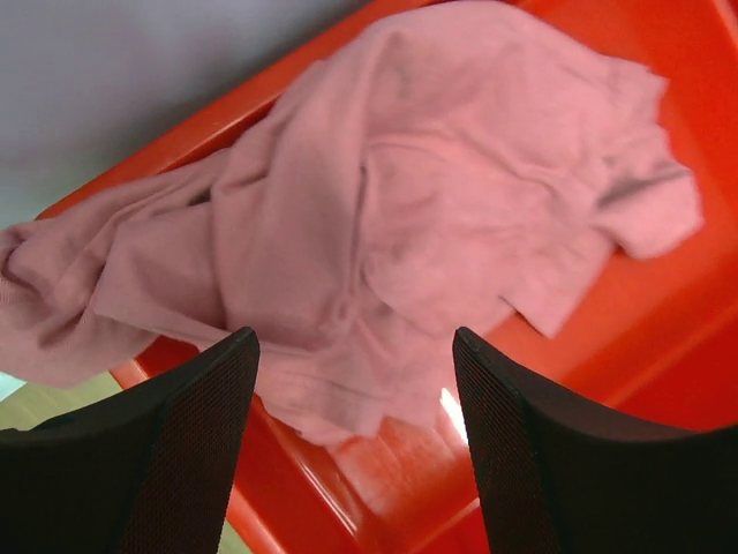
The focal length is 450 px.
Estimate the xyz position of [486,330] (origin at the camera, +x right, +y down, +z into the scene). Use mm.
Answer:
(70, 30, 279)

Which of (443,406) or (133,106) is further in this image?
(443,406)

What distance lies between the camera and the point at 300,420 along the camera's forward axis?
23.6 cm

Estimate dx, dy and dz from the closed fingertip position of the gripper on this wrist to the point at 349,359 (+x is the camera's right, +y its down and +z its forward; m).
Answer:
(-0.005, 0.020, 0.076)

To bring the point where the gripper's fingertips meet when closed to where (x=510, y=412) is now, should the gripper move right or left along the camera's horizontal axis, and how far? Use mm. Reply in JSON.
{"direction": "right", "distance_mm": 35}

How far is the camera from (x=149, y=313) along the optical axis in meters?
0.156

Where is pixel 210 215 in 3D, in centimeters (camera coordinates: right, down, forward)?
(-6.5, -2.7, 18.0)

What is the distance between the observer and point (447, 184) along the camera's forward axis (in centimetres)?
22.4

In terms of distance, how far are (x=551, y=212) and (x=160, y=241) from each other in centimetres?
19.8

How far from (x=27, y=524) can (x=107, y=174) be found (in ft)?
0.520

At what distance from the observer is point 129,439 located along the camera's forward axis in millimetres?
74

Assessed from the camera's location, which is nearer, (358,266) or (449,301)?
(358,266)

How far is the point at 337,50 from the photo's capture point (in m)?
0.191

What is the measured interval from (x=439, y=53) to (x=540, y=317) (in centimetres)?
17.1

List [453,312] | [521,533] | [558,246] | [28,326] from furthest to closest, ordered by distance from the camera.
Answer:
[558,246] > [453,312] > [28,326] > [521,533]

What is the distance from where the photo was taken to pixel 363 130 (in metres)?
0.186

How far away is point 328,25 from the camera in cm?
22.4

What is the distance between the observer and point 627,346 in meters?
0.301

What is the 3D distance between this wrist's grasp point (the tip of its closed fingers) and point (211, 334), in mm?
56

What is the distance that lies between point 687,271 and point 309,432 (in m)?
0.271

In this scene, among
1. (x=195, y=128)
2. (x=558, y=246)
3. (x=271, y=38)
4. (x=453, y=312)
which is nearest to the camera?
(x=195, y=128)

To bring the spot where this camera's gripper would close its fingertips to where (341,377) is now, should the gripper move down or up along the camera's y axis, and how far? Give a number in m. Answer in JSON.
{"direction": "down", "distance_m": 0.029}

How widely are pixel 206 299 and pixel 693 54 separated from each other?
13.34 inches

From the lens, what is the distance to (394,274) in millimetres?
209

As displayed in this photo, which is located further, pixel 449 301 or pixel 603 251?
pixel 603 251

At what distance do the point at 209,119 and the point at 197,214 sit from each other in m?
0.043

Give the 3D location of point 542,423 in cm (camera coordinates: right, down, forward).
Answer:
(2.8, 2.3, 7.5)
